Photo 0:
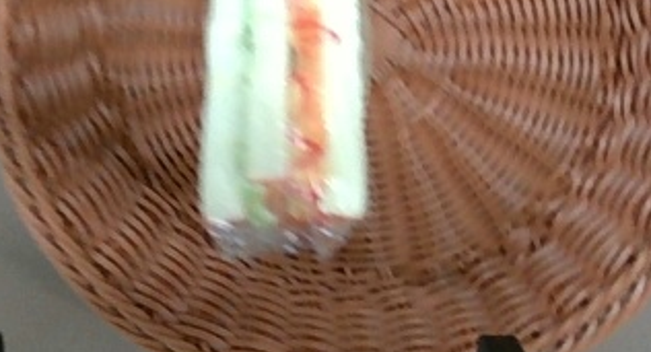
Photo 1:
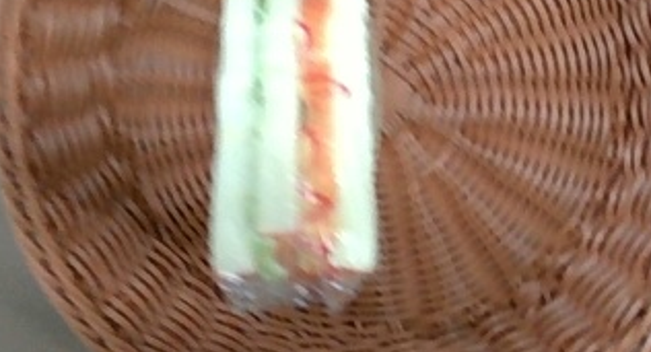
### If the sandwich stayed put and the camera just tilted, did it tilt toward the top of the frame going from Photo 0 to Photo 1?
yes

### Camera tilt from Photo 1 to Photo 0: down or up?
down

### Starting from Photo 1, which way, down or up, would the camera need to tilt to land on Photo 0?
down

